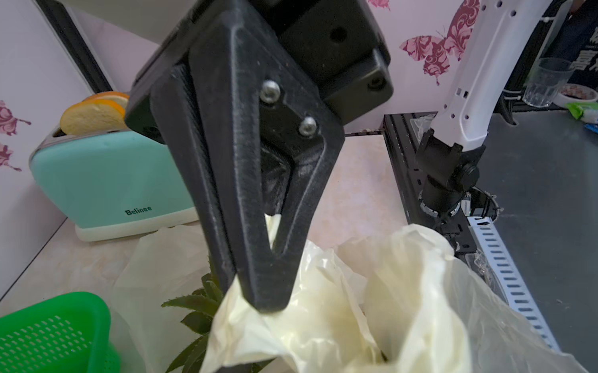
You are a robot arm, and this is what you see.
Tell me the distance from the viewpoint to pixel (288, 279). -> Approximately 8.2 centimeters
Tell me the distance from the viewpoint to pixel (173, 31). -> Approximately 10.7 centimeters
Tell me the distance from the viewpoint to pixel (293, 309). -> Approximately 8.3 centimeters
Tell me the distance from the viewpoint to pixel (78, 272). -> Approximately 48.1 centimeters
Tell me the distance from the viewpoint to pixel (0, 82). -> Approximately 52.8 centimeters
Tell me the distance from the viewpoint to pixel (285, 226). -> Approximately 9.1 centimeters
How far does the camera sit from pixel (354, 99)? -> Approximately 11.1 centimeters
